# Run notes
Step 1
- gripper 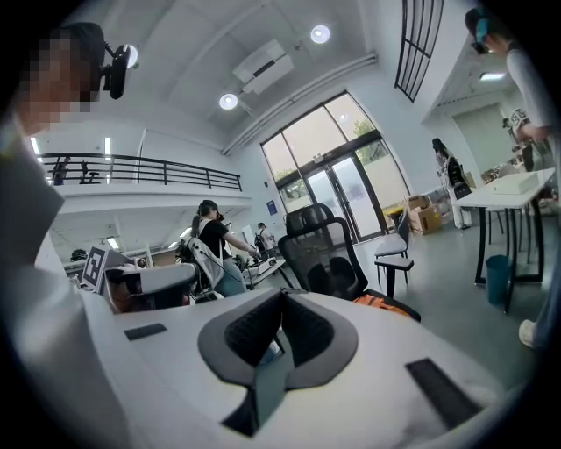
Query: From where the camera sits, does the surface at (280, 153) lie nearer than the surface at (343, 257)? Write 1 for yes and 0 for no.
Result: 0
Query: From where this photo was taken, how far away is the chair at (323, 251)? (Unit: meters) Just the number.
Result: 0.90
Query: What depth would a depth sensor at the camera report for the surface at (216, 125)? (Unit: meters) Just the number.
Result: 4.31
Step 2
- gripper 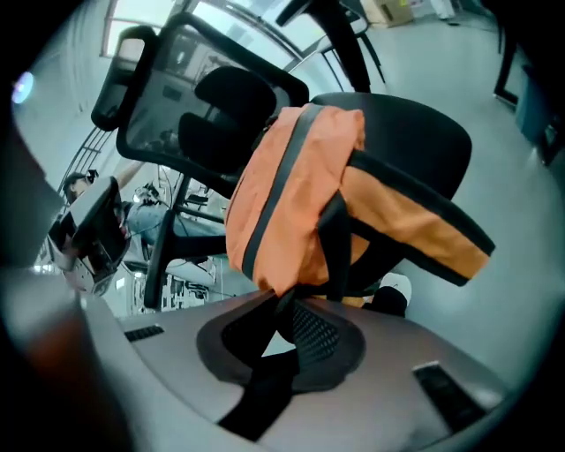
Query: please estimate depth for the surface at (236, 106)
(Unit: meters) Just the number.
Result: 0.31
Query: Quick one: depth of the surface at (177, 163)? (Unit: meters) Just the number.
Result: 0.36
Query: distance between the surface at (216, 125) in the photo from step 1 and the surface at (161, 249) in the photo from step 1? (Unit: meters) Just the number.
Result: 6.20
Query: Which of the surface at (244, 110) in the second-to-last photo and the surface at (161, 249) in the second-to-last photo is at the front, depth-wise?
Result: surface at (244, 110) in the second-to-last photo
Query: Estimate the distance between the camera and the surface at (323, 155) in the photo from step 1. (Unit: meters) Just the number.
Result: 3.66
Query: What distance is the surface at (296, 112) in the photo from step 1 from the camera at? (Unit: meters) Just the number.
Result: 3.78
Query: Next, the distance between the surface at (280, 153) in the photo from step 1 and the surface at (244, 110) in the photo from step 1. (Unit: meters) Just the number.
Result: 2.28
